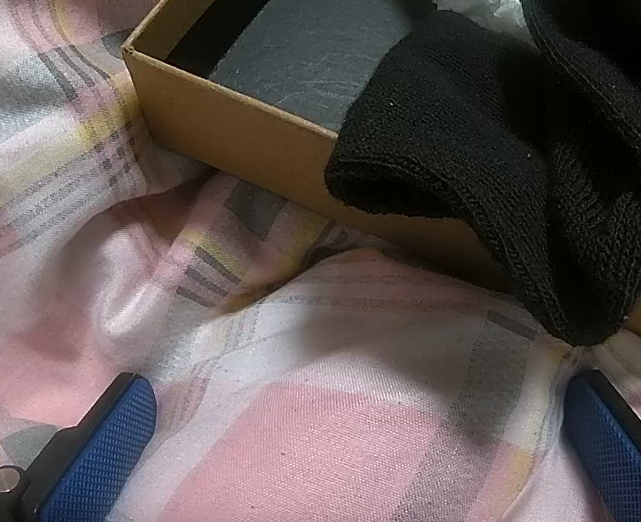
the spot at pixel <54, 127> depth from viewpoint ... 9.9cm.
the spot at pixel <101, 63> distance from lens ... 10.8cm.
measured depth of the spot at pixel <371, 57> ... 14.6cm.
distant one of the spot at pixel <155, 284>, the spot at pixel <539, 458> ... The spot at pixel <155, 284>.
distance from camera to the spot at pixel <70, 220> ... 10.4cm.
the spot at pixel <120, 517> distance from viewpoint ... 8.3cm.
